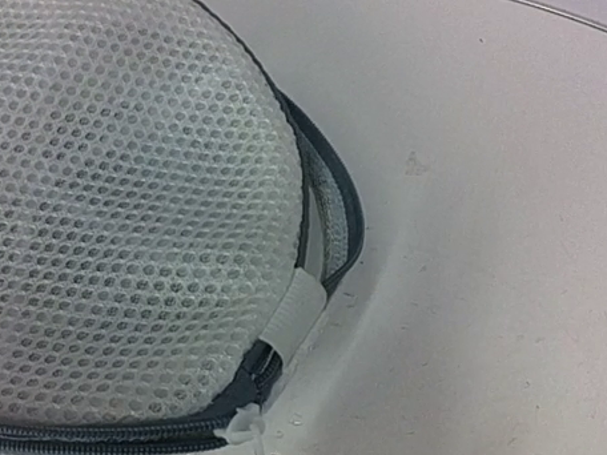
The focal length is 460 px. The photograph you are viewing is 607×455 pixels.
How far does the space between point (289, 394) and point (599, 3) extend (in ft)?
1.68

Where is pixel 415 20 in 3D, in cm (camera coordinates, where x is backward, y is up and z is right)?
(-38.7, 19.1, 10.6)

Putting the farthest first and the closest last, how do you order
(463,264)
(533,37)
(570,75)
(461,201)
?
(533,37), (570,75), (461,201), (463,264)

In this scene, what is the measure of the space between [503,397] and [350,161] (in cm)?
16.9

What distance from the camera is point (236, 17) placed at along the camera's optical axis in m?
0.42

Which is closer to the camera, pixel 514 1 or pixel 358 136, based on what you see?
pixel 358 136

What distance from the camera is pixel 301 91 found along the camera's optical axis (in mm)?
338

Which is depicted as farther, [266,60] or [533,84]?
[266,60]

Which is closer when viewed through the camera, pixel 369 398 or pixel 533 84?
pixel 369 398

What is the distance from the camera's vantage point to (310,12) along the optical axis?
0.41 m

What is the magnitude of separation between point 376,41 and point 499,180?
0.563 feet

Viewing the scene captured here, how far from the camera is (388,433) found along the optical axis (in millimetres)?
196

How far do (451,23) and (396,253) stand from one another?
25.6 cm

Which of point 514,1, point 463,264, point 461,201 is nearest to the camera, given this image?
point 463,264

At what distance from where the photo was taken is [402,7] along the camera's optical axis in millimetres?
402

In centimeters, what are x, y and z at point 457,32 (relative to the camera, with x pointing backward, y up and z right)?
(-37.2, 17.5, 14.0)

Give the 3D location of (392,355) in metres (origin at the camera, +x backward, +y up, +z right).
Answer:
(-0.218, -0.063, 0.044)

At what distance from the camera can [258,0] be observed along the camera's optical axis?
0.43 meters

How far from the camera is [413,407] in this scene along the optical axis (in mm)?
202

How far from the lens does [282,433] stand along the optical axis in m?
0.20

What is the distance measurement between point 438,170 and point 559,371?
142mm

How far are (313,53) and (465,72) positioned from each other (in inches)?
4.93

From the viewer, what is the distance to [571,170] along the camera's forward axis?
27.4 centimetres
